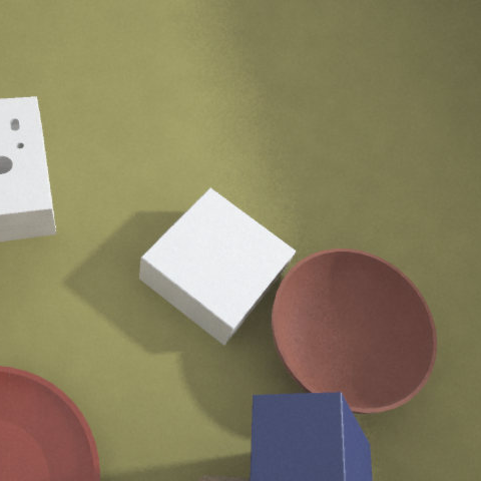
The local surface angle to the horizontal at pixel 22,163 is 0°.
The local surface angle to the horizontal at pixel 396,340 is 43°.
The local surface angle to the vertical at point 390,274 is 12°.
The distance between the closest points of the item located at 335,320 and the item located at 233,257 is 7 mm.
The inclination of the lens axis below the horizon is 60°.
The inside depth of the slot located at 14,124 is 7 mm.
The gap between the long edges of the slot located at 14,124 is 7 mm.
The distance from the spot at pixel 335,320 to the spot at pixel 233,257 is 107 mm.
